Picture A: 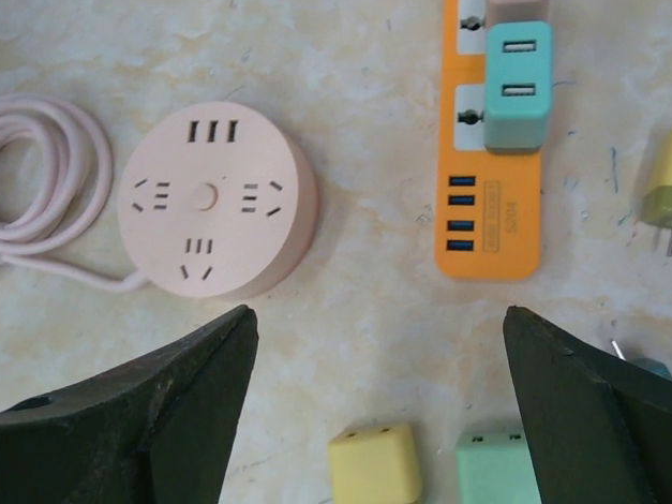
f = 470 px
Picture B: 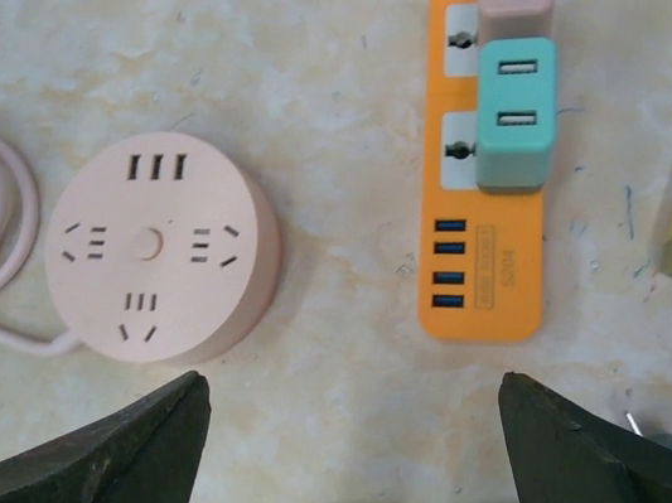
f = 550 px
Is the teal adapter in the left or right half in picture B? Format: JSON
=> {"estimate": "right"}
